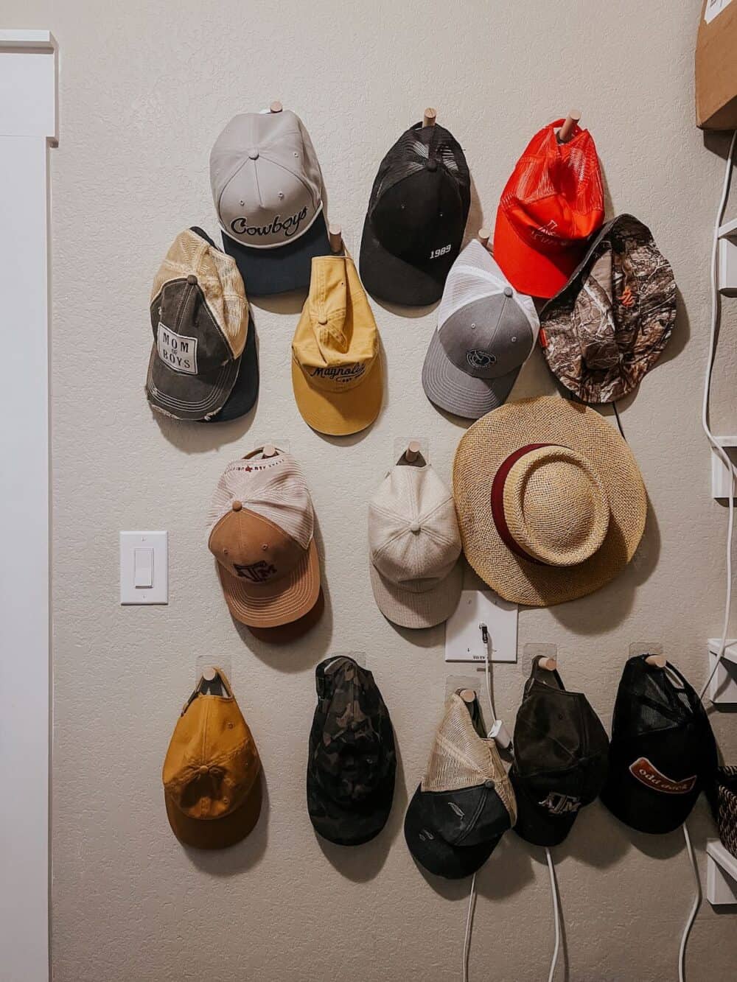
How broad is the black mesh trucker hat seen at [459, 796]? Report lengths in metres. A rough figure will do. 0.14m
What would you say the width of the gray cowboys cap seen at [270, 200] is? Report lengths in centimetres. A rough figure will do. 15cm
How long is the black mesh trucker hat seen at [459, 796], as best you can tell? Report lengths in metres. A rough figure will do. 0.26m
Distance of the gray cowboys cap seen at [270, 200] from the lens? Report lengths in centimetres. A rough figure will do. 128cm
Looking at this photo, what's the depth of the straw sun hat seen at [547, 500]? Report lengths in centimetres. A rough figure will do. 128cm
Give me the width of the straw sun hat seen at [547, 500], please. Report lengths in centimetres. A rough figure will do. 30cm
